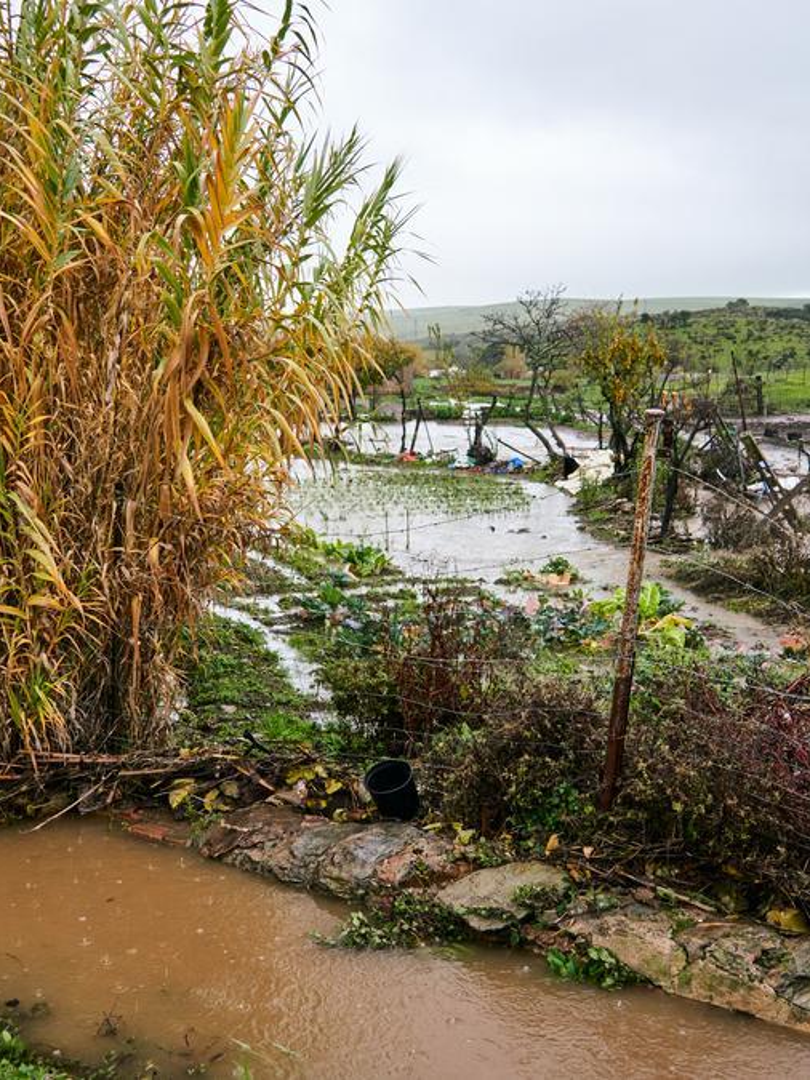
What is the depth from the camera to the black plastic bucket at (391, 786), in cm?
508.6
